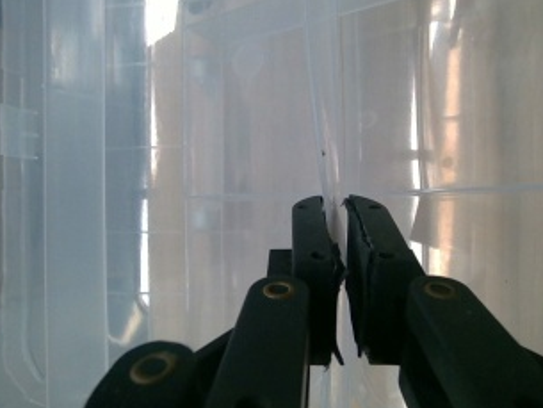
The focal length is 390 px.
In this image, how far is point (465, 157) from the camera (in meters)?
0.251

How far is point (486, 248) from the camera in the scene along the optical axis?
0.249 metres

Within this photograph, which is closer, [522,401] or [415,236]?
[522,401]

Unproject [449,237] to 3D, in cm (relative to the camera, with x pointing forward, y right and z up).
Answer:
(25.6, 12.2, -2.3)

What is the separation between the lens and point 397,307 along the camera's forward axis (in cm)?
7.7

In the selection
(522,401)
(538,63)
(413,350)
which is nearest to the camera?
(522,401)

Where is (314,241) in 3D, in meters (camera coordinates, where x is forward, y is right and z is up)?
(0.089, 0.010, -0.009)

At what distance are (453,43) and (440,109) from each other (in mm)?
44

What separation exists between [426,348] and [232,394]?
1.28 inches

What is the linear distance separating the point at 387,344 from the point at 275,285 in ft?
0.089

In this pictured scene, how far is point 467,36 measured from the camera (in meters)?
0.247

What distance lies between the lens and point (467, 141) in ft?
0.821

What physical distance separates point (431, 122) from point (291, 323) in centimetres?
23.4

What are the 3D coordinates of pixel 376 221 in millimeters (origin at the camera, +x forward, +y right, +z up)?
(94, 26, -4)

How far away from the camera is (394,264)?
3.02 inches

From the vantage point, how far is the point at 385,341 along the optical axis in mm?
79

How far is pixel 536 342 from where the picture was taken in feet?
0.771

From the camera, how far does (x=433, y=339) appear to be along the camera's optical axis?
0.060 metres

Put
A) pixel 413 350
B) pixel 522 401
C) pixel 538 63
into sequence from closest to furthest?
pixel 522 401 → pixel 413 350 → pixel 538 63

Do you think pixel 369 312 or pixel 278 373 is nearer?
pixel 278 373

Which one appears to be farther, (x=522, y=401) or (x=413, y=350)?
(x=413, y=350)

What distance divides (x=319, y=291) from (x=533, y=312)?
8.94 inches

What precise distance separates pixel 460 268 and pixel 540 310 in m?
0.054
